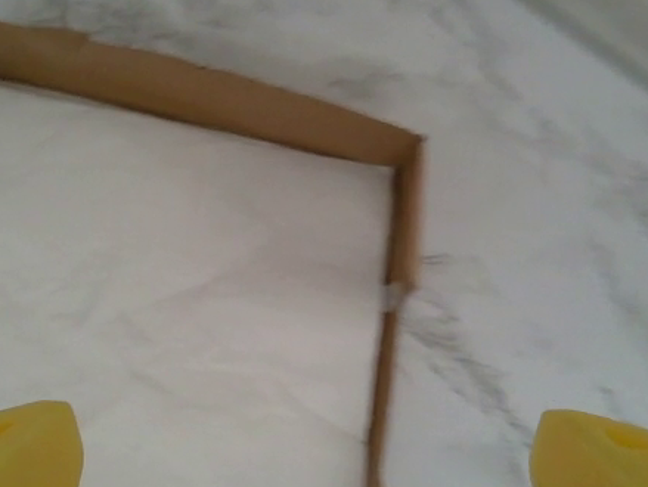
From where the camera stands, is the spot at <12, 418> or the spot at <276, 154> closer? Answer: the spot at <12, 418>
Is the camera closer to the spot at <633, 186> than to the spot at <109, 254>? True or false? Answer: false
For this image, is the spot at <577, 189> less than 20 centimetres away from the camera? True or false? Answer: false
i need the depth for the spot at <571, 303>
Roughly is fine. Write numbers in words. Answer: thirty-one centimetres
What's the camera's distance to the spot at <84, 140>? Roughly is fine. Write numbers in words. Answer: twenty-four centimetres
Judging from the image, how far is the spot at <84, 140> from the spot at <633, 186>? Roughly is fine. Write numbers in words. Answer: thirty centimetres
